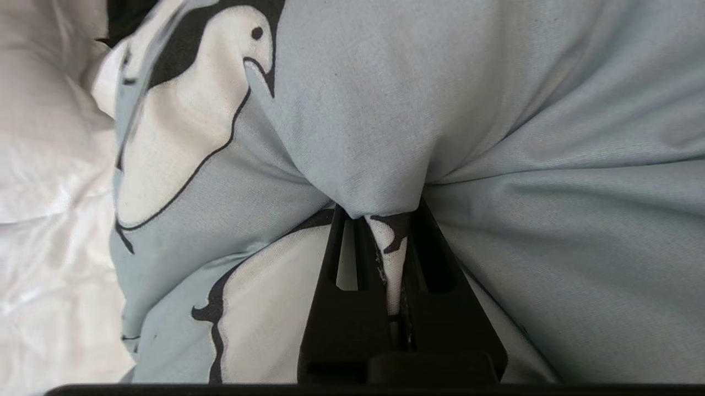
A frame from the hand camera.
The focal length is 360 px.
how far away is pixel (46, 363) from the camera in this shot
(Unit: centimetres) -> Maybe 35.6 centimetres.
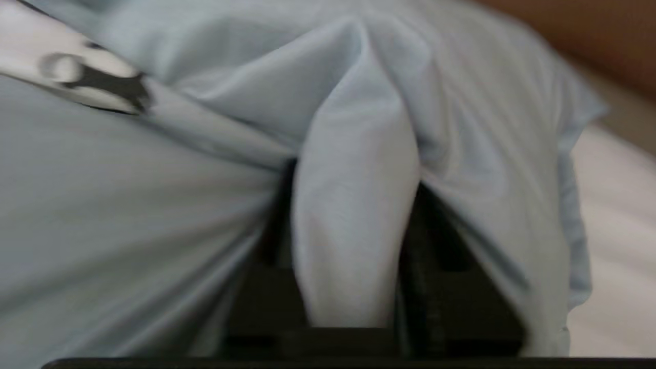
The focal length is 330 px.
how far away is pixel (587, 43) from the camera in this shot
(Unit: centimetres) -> Maybe 33.9 centimetres.
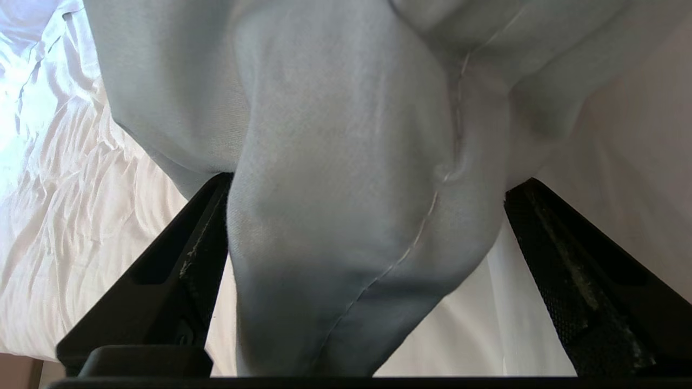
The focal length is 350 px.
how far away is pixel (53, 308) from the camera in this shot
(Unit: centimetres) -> Maybe 50.5 centimetres.
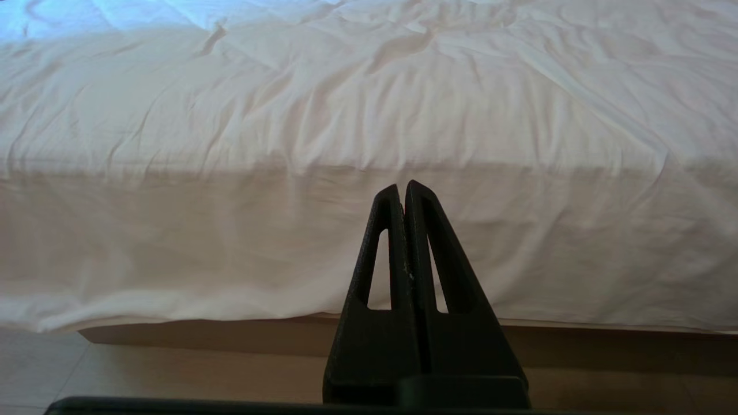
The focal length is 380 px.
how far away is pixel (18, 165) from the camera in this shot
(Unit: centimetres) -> Maybe 38.6 centimetres.
